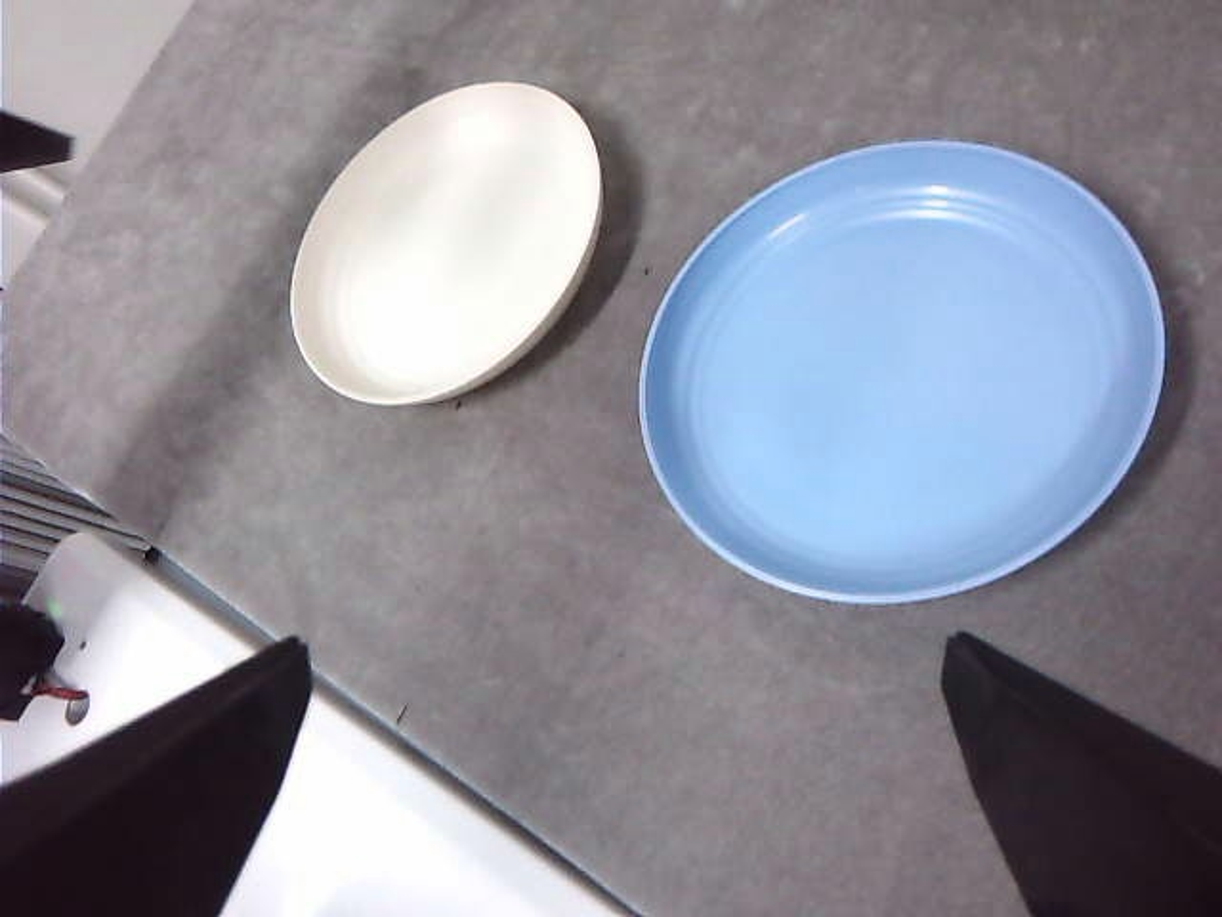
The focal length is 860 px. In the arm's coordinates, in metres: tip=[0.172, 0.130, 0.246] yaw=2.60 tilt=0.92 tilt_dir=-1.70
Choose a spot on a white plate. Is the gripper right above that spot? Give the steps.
White plate: at (451, 239)
Going straight down, the gripper lands at: (917, 791)
Gap right in the picture ≈ -0.216 m
Gap up in the picture ≈ 0.301 m
Picture right, in the arm's axes = (cos(yaw), sin(yaw)) = (cos(2.60), sin(2.60)) = (-0.857, 0.516)
Picture up, in the arm's axes = (-sin(yaw), cos(yaw)) = (-0.516, -0.857)
Move = gap right × picture right + gap up × picture up = -0.216 × (-0.857, 0.516) + 0.301 × (-0.516, -0.857) = (0.030, -0.369) m
New position = tip + move = (0.172, 0.130) + (0.030, -0.369) = (0.202, -0.239) m
Length of the move = √(0.030² + (-0.369)²) = 0.370 m
Lined up (within 0.02 m)? 0.370 ≥ 0.02, so no
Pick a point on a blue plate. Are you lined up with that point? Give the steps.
Blue plate: at (896, 375)
Going straight down, the gripper lands at: (917, 791)
Gap right in the picture ≈ 0.015 m (as if seen from straight overhead; perspective puts the point's pixel left of the landing spot)
Gap up in the picture ≈ 0.158 m
Picture right, in the arm's axes = (cos(yaw), sin(yaw)) = (cos(2.60), sin(2.60)) = (-0.857, 0.516)
Picture up, in the arm's axes = (-sin(yaw), cos(yaw)) = (-0.516, -0.857)
Move = gap right × picture right + gap up × picture up = 0.015 × (-0.857, 0.516) + 0.158 × (-0.516, -0.857) = (-0.094, -0.128) m
New position = tip + move = (0.172, 0.130) + (-0.094, -0.128) = (0.078, 0.002) m
Length of the move = √((-0.094)² + (-0.128)²) = 0.159 m
Lined up (within 0.02 m)? 0.159 ≥ 0.02, so no
